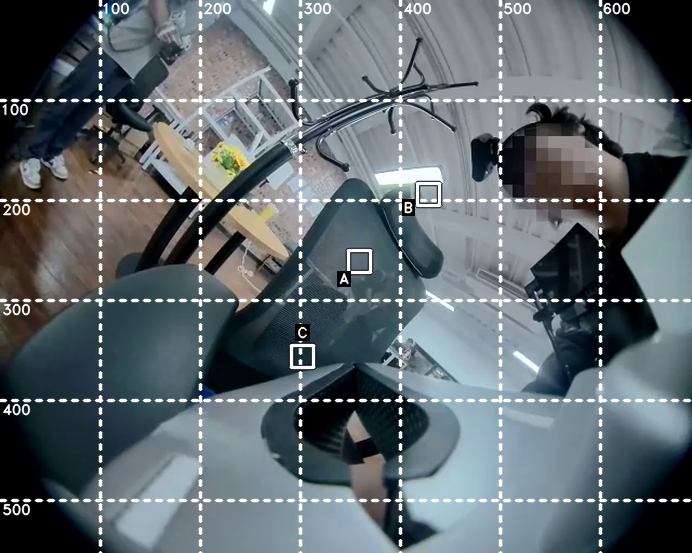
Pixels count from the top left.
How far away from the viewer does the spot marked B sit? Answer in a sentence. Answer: The depth is 2.22 m.
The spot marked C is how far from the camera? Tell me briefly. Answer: Depth: 0.36 m.
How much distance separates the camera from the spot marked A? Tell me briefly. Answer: Estimated at 0.40 m.
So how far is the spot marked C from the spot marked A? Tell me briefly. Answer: roughly 0.27 m
